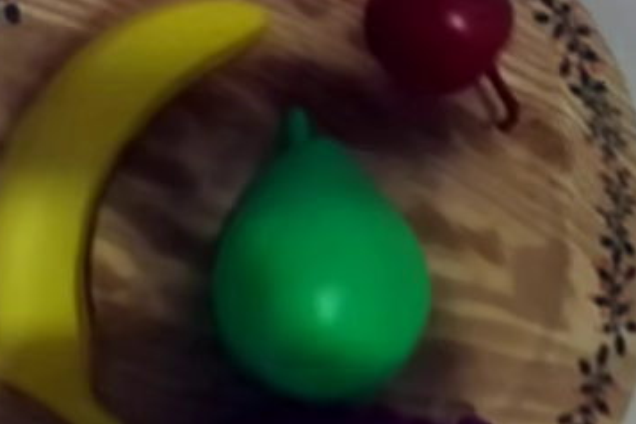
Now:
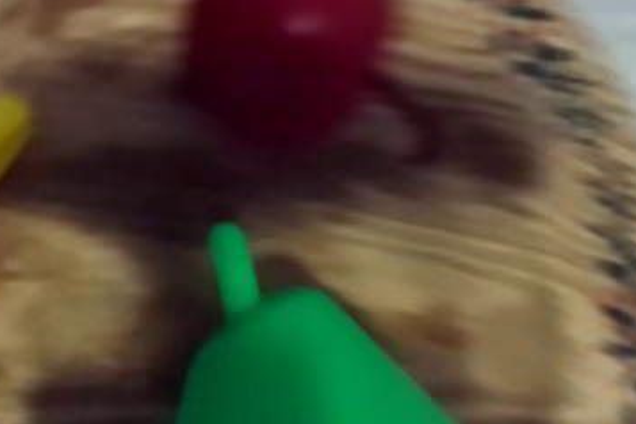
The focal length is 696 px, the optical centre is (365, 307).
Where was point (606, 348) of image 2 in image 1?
[592, 296]
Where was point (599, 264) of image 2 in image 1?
[598, 235]
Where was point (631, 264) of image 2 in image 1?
[619, 242]
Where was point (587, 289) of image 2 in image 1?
[587, 250]
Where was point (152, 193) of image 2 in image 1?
[328, 100]
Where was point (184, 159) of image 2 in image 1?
[353, 85]
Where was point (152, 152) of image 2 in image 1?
[334, 74]
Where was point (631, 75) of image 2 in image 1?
out of view
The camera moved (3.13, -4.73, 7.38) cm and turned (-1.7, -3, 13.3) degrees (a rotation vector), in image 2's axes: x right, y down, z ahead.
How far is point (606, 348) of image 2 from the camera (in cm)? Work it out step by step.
Same point in image 1: (592, 296)
Lens distortion: too large to triangulate
Depth by eye ≈ 19.0 cm
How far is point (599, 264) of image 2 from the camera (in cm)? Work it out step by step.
Same point in image 1: (598, 235)
Lens distortion: too large to triangulate
Depth by eye ≈ 18.8 cm
